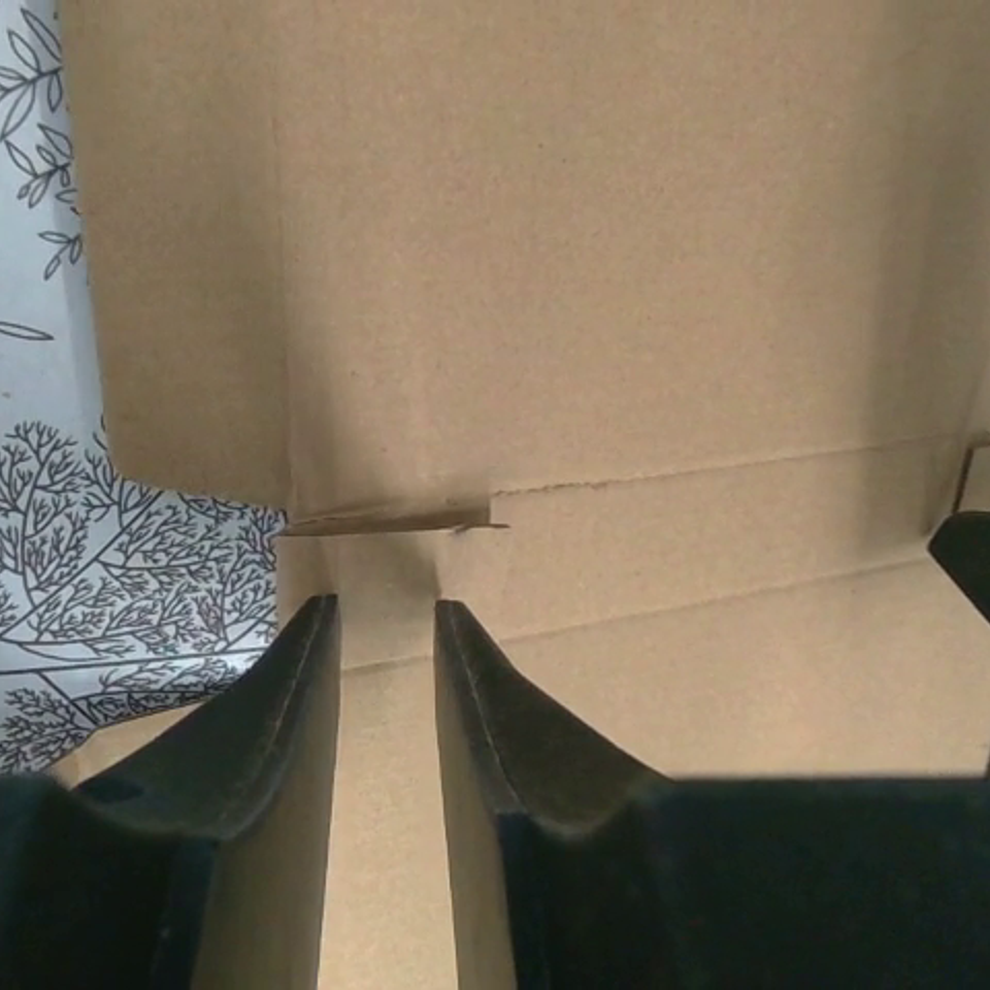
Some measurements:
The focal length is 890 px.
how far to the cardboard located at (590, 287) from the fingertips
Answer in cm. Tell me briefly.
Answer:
About 6.5 cm.
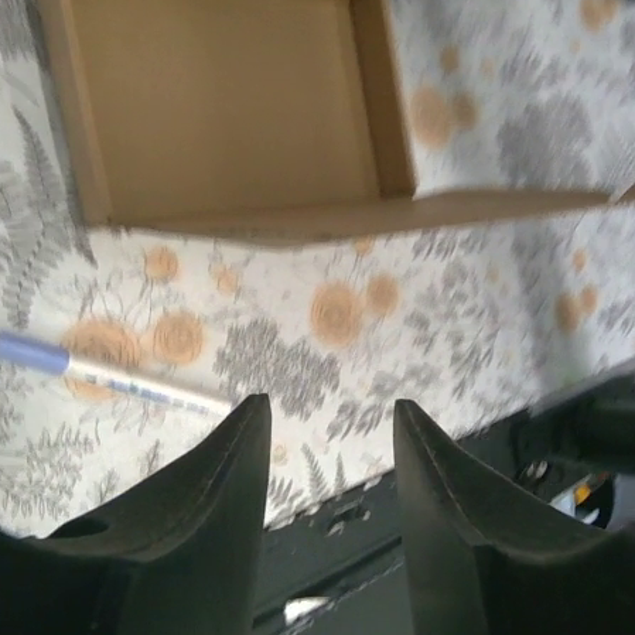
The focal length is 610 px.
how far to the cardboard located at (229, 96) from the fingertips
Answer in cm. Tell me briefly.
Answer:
About 25.6 cm.
